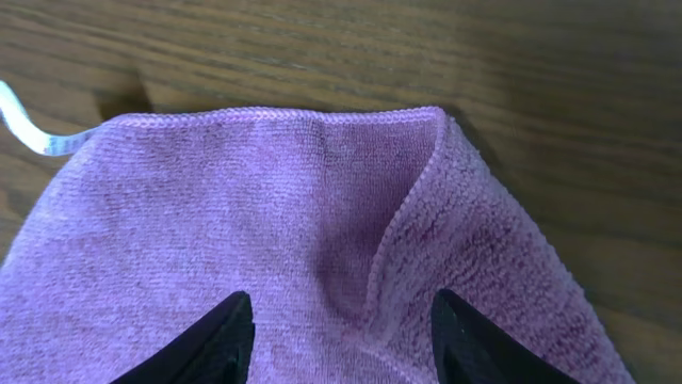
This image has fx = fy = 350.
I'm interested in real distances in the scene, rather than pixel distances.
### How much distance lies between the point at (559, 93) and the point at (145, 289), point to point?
~7.4 inches

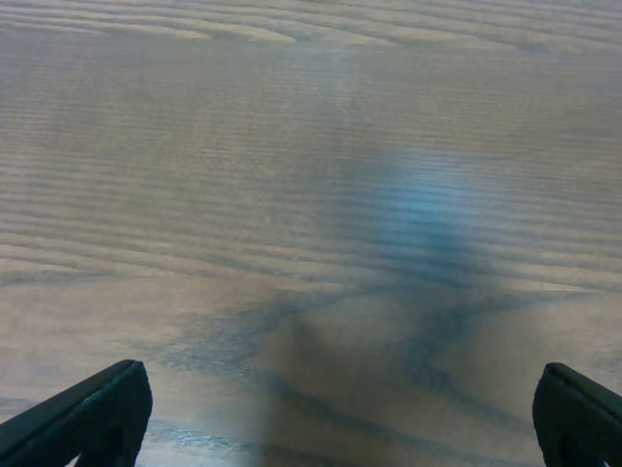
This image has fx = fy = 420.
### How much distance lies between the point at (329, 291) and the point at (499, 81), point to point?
~7.3 inches

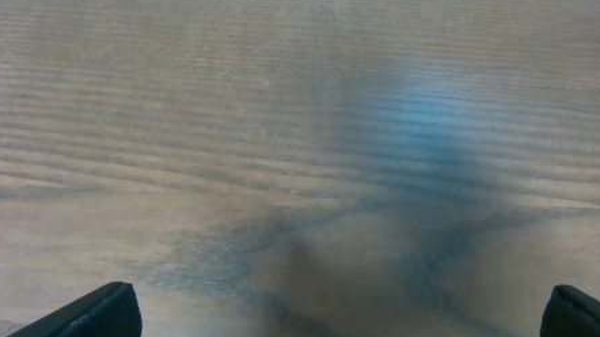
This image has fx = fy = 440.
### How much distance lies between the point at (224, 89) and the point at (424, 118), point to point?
~4.3 inches

